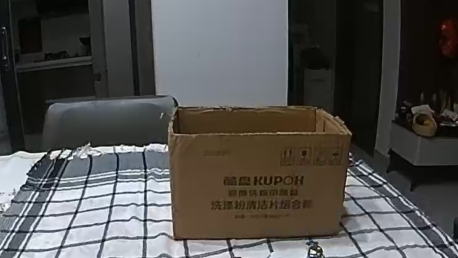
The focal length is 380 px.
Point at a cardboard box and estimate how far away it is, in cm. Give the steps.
Pixel: (250, 173)
Endpoints: (170, 173), (345, 172)
Apparent span = √((345 - 170)² + (173 - 172)²) = 175 px
Physical span ≈ 22.5 cm
Distance from the camera = focal length × physical span / apparent span = 380 × 22.5 / 175 = 48.9 cm
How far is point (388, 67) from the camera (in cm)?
245.8
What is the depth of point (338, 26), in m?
3.212
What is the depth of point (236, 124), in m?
0.583
